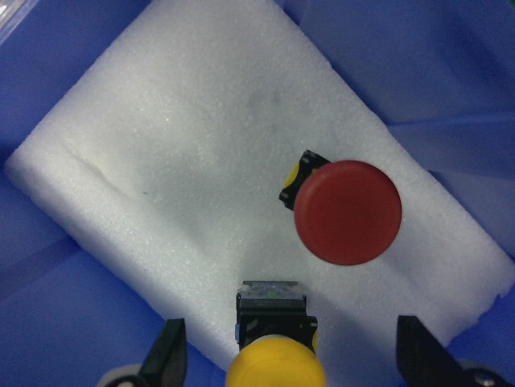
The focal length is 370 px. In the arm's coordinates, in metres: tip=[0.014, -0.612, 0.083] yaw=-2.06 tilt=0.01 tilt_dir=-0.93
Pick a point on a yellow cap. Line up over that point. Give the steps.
Yellow cap: at (278, 362)
Spot straight below the gripper: (288, 328)
Error right in the image ≈ -0.006 m
Error up in the image ≈ -0.002 m
Image right, in the arm's axes = (cos(yaw), sin(yaw)) = (cos(-2.06), sin(-2.06)) = (-0.470, -0.883)
Image up, in the arm's axes = (-sin(yaw), cos(yaw)) = (0.883, -0.470)
Move = error right · image right + error up · image up = -0.006 · (-0.470, -0.883) + (-0.002) · (0.883, -0.470) = (0.001, 0.006) m
Target = tip + move = (0.014, -0.612) + (0.001, 0.006) = (0.015, -0.606) m
Length of the move = √(0.001² + 0.006²) = 0.006 m
Already lined up (within 0.02 m)? 0.006 < 0.02, so yes
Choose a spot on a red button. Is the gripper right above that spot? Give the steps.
Red button: at (348, 209)
Spot straight below the gripper: (288, 328)
Error right in the image ≈ 0.020 m
Error up in the image ≈ 0.055 m
Image right, in the arm's axes = (cos(yaw), sin(yaw)) = (cos(-2.06), sin(-2.06)) = (-0.470, -0.883)
Image up, in the arm's axes = (-sin(yaw), cos(yaw)) = (0.883, -0.470)
Move = error right · image right + error up · image up = 0.020 · (-0.470, -0.883) + 0.055 · (0.883, -0.470) = (0.039, -0.044) m
Target = tip + move = (0.014, -0.612) + (0.039, -0.044) = (0.053, -0.656) m
Length of the move = √(0.039² + (-0.044)²) = 0.059 m
Lined up (within 0.02 m)? 0.059 ≥ 0.02, so no
